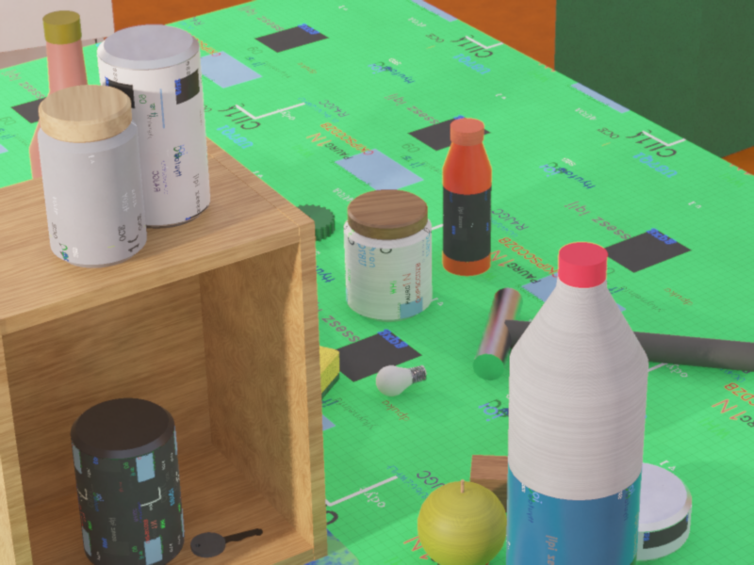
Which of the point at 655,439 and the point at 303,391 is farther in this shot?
the point at 655,439

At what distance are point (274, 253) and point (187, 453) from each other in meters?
0.263

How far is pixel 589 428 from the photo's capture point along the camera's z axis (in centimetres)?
123.5

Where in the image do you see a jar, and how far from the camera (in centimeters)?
(387, 255), 170.9 centimeters

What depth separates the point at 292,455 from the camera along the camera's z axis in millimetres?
1439

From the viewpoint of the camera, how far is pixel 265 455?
1484 millimetres

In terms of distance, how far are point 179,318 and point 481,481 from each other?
0.260m

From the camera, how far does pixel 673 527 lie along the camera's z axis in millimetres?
1443

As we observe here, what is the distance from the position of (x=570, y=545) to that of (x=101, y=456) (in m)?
0.335

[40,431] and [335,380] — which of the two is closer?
[40,431]

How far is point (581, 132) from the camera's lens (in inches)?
81.43

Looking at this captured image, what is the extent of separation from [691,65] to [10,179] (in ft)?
5.977

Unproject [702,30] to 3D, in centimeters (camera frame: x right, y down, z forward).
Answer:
(57.5, -44.5, 349.4)

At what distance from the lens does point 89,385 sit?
1.484 m

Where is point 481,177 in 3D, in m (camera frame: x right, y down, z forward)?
(0.093, -0.094, 1.769)

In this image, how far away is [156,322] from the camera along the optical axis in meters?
1.493

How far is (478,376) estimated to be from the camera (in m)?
1.666
